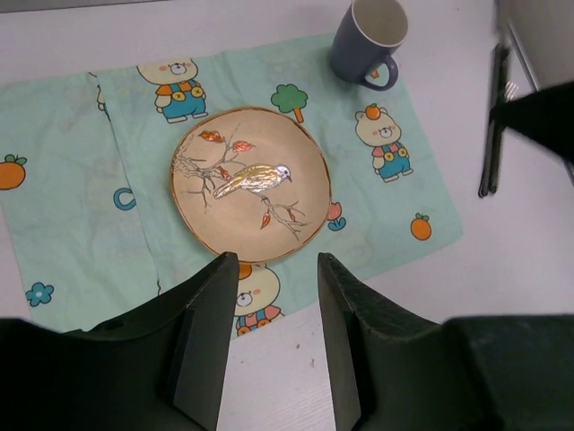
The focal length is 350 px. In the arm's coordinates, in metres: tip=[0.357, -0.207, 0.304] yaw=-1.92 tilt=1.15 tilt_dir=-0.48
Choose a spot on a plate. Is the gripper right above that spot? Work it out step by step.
Plate: at (252, 181)
Going straight down, the gripper lands at: (218, 290)
Error right in the image ≈ 0.035 m
Error up in the image ≈ 0.136 m
Image right, in the arm's axes = (cos(yaw), sin(yaw)) = (cos(-1.92), sin(-1.92)) = (-0.342, -0.940)
Image up, in the arm's axes = (-sin(yaw), cos(yaw)) = (0.940, -0.342)
Move = error right × image right + error up × image up = 0.035 × (-0.342, -0.940) + 0.136 × (0.940, -0.342) = (0.116, -0.079) m
New position = tip + move = (0.357, -0.207) + (0.116, -0.079) = (0.473, -0.286) m
Length of the move = √(0.116² + (-0.079)²) = 0.140 m
Lined up (within 0.02 m)? 0.140 ≥ 0.02, so no
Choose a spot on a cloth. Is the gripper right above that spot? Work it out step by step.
Cloth: at (104, 247)
Going straight down, the gripper lands at: (218, 290)
Error right in the image ≈ -0.130 m
Error up in the image ≈ 0.046 m
Image right, in the arm's axes = (cos(yaw), sin(yaw)) = (cos(-1.92), sin(-1.92)) = (-0.342, -0.940)
Image up, in the arm's axes = (-sin(yaw), cos(yaw)) = (0.940, -0.342)
Move = error right × image right + error up × image up = -0.130 × (-0.342, -0.940) + 0.046 × (0.940, -0.342) = (0.088, 0.106) m
New position = tip + move = (0.357, -0.207) + (0.088, 0.106) = (0.445, -0.101) m
Length of the move = √(0.088² + 0.106²) = 0.138 m
Lined up (within 0.02 m)? 0.138 ≥ 0.02, so no
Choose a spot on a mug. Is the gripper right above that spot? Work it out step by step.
Mug: at (373, 27)
Going straight down, the gripper lands at: (218, 290)
Error right in the image ≈ 0.182 m
Error up in the image ≈ 0.344 m
Image right, in the arm's axes = (cos(yaw), sin(yaw)) = (cos(-1.92), sin(-1.92)) = (-0.342, -0.940)
Image up, in the arm's axes = (-sin(yaw), cos(yaw)) = (0.940, -0.342)
Move = error right × image right + error up × image up = 0.182 × (-0.342, -0.940) + 0.344 × (0.940, -0.342) = (0.261, -0.289) m
New position = tip + move = (0.357, -0.207) + (0.261, -0.289) = (0.618, -0.496) m
Length of the move = √(0.261² + (-0.289)²) = 0.389 m
Lined up (within 0.02 m)? 0.389 ≥ 0.02, so no
